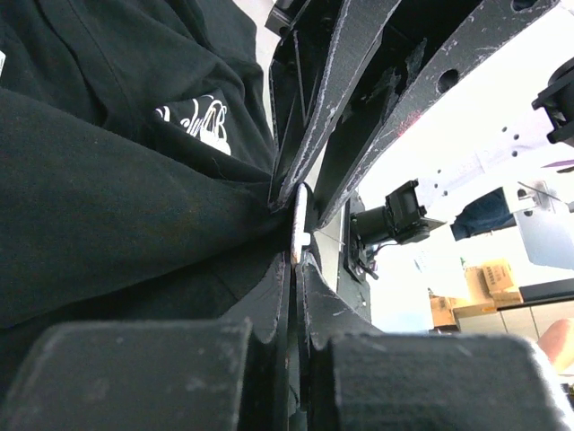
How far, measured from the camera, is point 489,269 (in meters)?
3.740

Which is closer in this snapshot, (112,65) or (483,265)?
(112,65)

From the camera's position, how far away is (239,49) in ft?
1.386

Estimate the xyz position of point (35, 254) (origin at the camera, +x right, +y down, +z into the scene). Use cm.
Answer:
(-10.3, 1.5, 14.0)

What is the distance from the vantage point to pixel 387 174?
36.13 inches

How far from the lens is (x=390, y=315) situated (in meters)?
0.673

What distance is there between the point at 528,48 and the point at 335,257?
55.7cm

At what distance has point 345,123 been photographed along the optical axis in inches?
6.45

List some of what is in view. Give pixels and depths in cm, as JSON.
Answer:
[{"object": "brooch", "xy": [301, 221], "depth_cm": 13.5}, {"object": "black T-shirt", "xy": [107, 206], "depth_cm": 14.7}]

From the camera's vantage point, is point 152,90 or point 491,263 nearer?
point 152,90

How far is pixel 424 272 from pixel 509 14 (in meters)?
1.035

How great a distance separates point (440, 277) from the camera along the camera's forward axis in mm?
1082

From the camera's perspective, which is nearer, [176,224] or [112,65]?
[176,224]

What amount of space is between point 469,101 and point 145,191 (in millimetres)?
789

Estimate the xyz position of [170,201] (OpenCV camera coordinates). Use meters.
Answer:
(-0.054, -0.007, 0.158)

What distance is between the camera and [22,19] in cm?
20.0

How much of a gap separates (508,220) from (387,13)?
185.0 centimetres

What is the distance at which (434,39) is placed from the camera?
0.127 m
